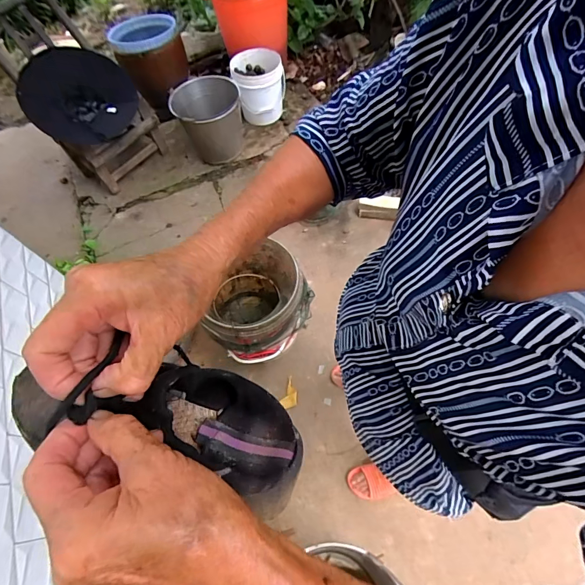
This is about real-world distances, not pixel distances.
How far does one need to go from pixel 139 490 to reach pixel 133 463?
0.043ft

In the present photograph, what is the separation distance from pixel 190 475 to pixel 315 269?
4.116ft

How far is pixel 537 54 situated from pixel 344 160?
0.18 metres

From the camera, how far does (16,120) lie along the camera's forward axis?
1943 millimetres

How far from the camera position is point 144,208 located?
1660 mm

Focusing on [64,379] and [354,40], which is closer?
[64,379]

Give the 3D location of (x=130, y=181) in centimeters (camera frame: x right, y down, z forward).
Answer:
(-75.5, -51.9, 168.7)

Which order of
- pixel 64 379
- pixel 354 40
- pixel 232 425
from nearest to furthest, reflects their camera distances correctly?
pixel 64 379 → pixel 232 425 → pixel 354 40

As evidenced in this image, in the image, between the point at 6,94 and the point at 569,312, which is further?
the point at 6,94

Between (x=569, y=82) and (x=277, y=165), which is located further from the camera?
(x=277, y=165)

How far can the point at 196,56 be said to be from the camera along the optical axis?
2095 millimetres

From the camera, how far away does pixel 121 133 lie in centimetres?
162.0

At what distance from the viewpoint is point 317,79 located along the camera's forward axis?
6.927 ft

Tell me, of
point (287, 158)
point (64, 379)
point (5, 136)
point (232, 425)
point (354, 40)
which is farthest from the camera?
point (354, 40)

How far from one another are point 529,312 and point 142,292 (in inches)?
7.45

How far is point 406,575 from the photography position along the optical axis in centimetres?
95.7

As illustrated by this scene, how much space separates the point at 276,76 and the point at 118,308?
1.78m

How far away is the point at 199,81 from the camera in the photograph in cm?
157.4

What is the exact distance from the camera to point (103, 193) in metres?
1.69

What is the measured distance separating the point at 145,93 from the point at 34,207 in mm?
790

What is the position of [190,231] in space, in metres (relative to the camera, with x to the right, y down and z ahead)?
(-0.449, -0.268, 1.585)

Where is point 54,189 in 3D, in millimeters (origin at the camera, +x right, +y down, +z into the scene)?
(-1141, -494, 1733)

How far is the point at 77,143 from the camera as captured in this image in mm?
1440
